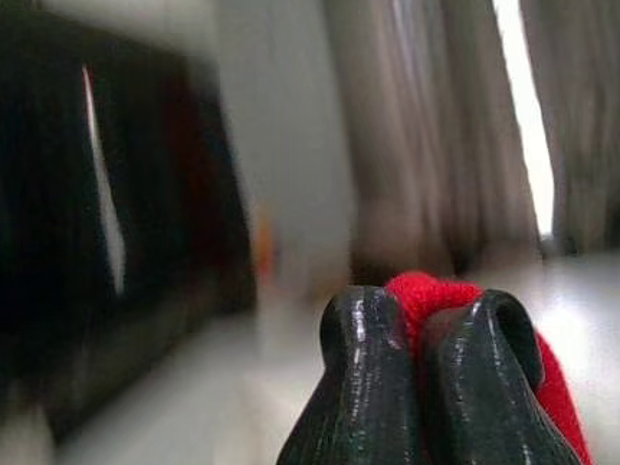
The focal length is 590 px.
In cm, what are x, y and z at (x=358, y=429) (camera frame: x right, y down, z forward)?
(0.5, 2.1, 6.2)

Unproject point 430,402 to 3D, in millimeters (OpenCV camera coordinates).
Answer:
(15, 21, 70)

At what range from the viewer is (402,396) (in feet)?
0.227

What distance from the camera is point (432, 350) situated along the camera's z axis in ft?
0.255

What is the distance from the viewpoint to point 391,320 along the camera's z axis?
8.7 centimetres

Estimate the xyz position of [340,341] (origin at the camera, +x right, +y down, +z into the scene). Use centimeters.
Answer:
(0.4, 1.5, 8.2)

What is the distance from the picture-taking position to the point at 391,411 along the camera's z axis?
66mm

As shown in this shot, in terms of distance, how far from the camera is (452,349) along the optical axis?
0.074m

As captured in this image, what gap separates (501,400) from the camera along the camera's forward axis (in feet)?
0.212

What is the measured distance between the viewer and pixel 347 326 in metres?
0.085

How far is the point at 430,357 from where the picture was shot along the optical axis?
0.077m

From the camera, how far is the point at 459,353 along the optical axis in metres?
0.073
